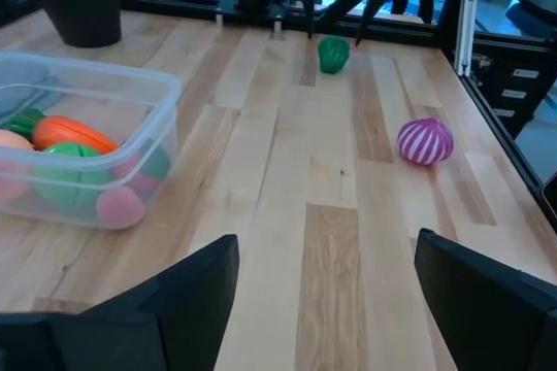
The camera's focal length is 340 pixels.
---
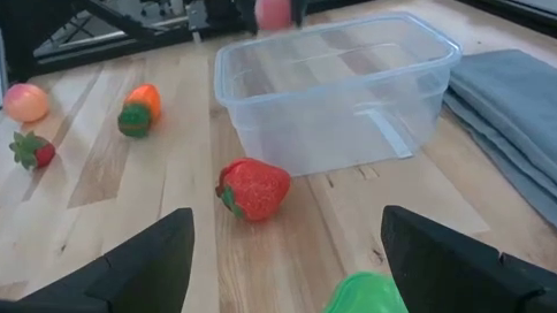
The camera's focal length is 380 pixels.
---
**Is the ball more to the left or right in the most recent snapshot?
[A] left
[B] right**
[A] left

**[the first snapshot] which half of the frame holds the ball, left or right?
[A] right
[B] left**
[A] right

